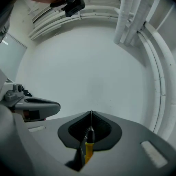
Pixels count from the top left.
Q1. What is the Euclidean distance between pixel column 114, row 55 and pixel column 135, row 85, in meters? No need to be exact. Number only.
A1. 0.53

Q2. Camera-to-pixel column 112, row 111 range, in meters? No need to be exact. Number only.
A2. 0.56

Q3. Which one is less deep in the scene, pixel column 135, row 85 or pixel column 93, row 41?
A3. pixel column 135, row 85

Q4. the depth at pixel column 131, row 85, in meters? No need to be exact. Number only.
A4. 0.55

